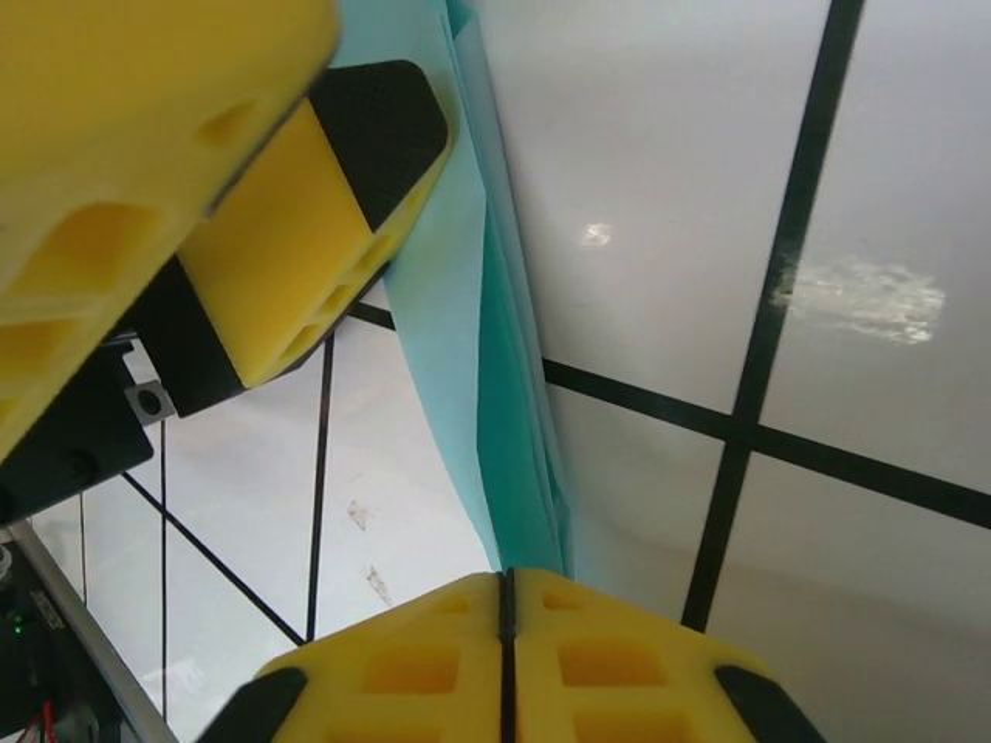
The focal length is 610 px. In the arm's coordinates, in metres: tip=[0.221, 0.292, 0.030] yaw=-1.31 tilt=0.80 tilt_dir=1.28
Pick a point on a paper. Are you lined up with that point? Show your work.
Paper: pixel (493, 356)
Spot straight below the gripper: (582, 565)
Gap right in the image ~ -0.014 m
Gap up in the image ~ 0.037 m
Image right, in the arm's axes = (cos(yaw), sin(yaw)) = (cos(-1.31), sin(-1.31)) = (0.258, -0.966)
Image up, in the arm's axes = (-sin(yaw), cos(yaw)) = (0.966, 0.258)
Move = gap right * image right + gap up * image up = -0.014 * (0.258, -0.966) + 0.037 * (0.966, 0.258) = (0.032, 0.023) m
Target = tip + move = (0.221, 0.292) + (0.032, 0.023) = (0.253, 0.315) m
Distance to move = sqrt(0.032**2 + 0.023**2) = 0.039 m
Lined up (within 0.02 m)? 0.039 >= 0.02, so no
